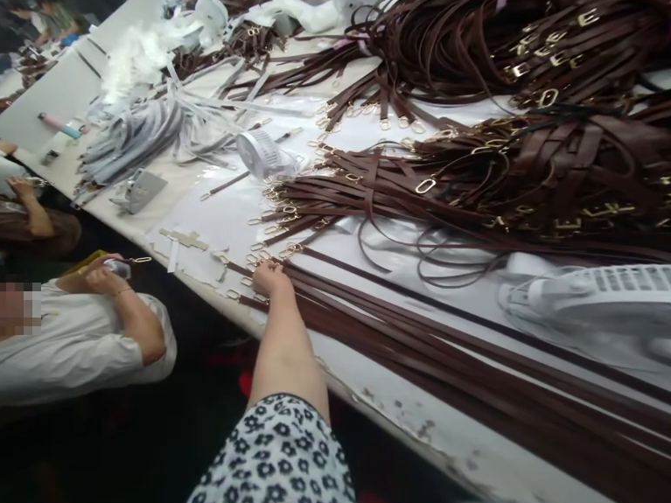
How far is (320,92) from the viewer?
3.032 ft

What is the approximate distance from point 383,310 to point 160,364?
75.0 cm

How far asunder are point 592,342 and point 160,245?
1040 mm

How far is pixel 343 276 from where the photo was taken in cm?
64.8

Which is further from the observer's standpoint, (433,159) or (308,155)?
(308,155)

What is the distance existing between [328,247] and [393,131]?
0.480 m

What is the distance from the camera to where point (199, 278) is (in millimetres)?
747

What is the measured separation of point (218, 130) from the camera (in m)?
0.991

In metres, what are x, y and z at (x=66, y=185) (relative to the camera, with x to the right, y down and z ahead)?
(-1.511, -0.493, 1.241)

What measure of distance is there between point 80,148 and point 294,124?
1541mm

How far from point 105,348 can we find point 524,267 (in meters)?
0.883

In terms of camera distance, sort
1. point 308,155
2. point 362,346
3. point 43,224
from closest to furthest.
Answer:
point 362,346
point 308,155
point 43,224

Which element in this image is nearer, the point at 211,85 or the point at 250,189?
the point at 250,189

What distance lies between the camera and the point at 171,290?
112.9cm

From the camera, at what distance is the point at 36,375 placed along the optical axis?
493mm

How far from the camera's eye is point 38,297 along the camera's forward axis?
60.0 cm

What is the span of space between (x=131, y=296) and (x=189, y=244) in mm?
257

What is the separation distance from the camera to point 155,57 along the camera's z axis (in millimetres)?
1248

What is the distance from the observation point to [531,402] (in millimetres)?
519

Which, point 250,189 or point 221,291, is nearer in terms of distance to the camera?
point 221,291

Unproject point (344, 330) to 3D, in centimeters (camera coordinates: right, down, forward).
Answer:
(1.0, 21.3, 60.6)

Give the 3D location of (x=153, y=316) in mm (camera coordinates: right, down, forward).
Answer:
(-492, 239, 688)

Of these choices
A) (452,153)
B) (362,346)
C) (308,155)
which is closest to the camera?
(362,346)
